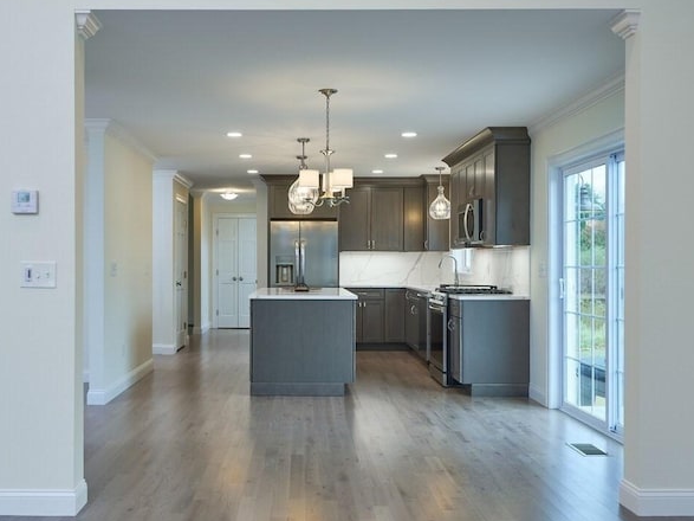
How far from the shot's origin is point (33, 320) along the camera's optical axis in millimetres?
3113

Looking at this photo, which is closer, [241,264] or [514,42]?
[514,42]

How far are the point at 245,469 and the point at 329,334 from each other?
2.24 meters

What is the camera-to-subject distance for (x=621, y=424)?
14.9 ft

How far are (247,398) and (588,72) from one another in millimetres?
3784

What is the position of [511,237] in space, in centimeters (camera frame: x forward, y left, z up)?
(596, -148, 21)

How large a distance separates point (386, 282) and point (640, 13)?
674 cm

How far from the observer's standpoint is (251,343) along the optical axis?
6.00 metres

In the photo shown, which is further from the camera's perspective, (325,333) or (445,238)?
(445,238)

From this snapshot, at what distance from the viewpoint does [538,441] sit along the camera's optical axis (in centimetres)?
450

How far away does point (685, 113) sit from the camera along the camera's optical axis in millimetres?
3177

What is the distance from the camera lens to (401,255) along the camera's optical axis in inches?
382

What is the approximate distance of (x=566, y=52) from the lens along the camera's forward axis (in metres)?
3.80

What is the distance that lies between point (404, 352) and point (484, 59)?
565cm

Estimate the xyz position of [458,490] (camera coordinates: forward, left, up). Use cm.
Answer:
(348, -58, -120)

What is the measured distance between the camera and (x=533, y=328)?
590 cm

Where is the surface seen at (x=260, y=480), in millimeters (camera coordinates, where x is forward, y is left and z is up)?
(3639, 471, -1197)

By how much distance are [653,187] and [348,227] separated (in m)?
6.44

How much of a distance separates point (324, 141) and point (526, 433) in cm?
343

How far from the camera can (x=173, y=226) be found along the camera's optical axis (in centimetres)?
877

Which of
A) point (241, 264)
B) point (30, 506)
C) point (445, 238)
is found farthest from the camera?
point (241, 264)

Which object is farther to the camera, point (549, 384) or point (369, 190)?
point (369, 190)

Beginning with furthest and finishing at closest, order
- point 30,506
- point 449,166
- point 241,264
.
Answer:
point 241,264 → point 449,166 → point 30,506
